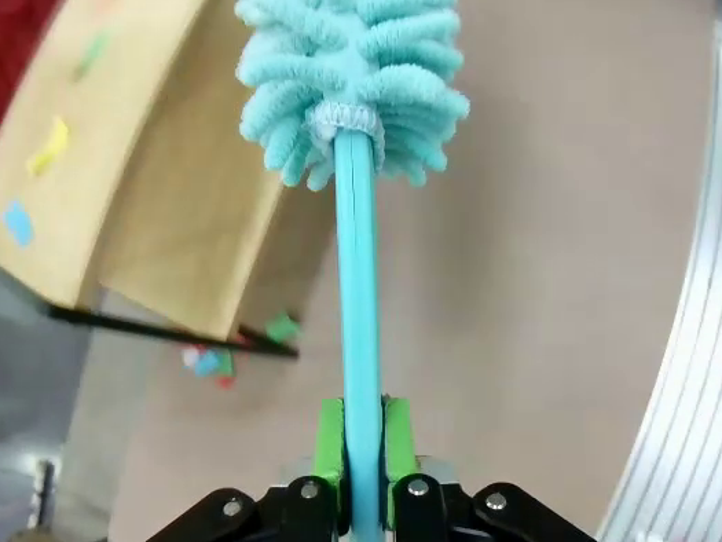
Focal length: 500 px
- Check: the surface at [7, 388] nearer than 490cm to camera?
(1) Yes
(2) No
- 1
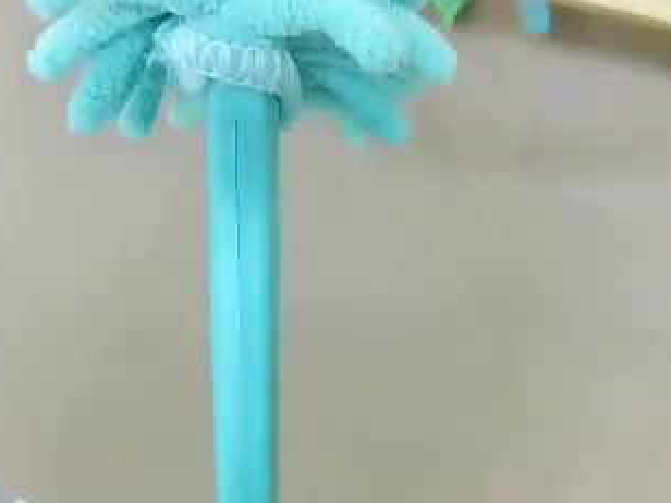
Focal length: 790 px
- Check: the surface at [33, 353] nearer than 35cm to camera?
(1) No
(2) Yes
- 1
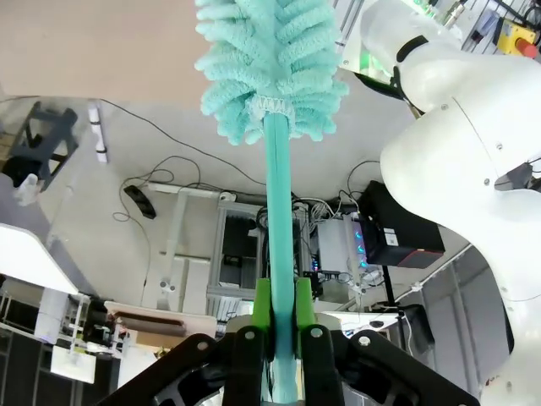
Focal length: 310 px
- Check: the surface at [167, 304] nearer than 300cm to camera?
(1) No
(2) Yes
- 2
